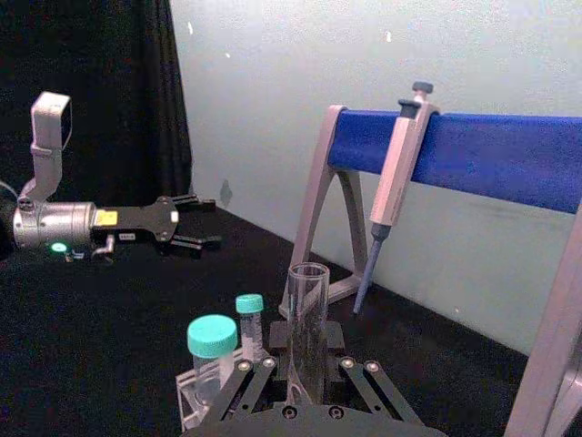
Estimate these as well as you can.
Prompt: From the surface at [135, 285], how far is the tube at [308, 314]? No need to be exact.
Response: A straight line from the surface at [135, 285] to the tube at [308, 314] would be 20 in long.

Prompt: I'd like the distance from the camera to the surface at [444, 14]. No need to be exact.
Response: The distance from the camera to the surface at [444, 14] is 16 in.

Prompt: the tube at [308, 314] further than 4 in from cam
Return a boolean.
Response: True

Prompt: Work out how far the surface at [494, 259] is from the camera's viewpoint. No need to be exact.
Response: Looking through the camera, the surface at [494, 259] is about 17 in away.

